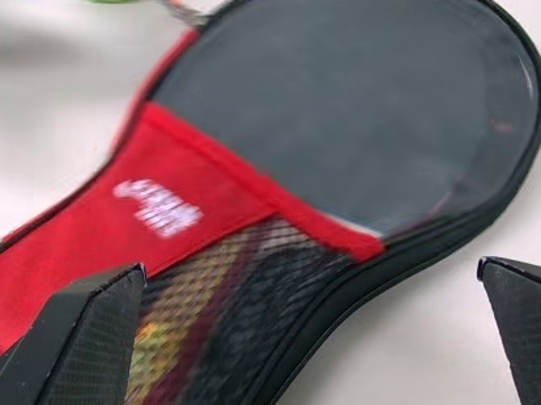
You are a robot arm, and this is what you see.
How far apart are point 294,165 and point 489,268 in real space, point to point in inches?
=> 4.3 in
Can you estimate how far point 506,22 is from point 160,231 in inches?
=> 6.6 in
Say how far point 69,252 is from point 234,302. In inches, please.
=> 2.7 in
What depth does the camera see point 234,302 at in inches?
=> 6.3 in
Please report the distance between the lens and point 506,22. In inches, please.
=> 8.8 in
